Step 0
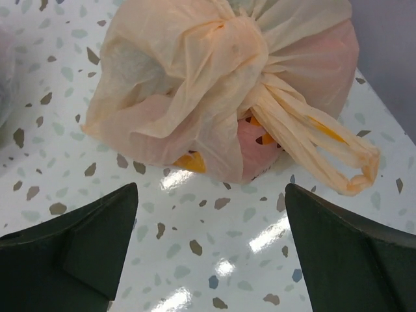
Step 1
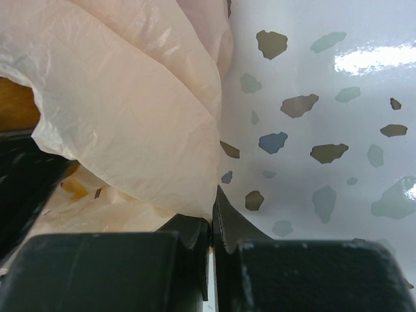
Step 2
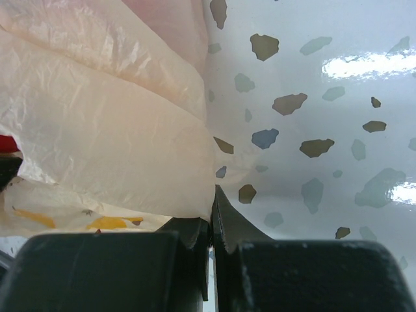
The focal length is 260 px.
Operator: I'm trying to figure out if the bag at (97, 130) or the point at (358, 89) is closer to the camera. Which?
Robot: The bag at (97, 130) is closer to the camera.
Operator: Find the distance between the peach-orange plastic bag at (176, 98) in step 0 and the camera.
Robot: Estimated at 17.7 cm.
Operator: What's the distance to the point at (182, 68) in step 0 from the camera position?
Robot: The point at (182, 68) in step 0 sits about 17.0 cm away.
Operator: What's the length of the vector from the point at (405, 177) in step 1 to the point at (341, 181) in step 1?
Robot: approx 2.8 cm
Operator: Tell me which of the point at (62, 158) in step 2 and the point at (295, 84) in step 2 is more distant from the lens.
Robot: It would be the point at (295, 84) in step 2.
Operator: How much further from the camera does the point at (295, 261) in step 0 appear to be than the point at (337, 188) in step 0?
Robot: Roughly 9.3 cm farther from the camera.
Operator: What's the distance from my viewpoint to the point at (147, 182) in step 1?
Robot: 10.1 cm or so.
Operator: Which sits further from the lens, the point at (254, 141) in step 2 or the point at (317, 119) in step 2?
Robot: The point at (254, 141) in step 2 is the farther one.
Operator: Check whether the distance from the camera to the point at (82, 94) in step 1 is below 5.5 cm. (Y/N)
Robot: N
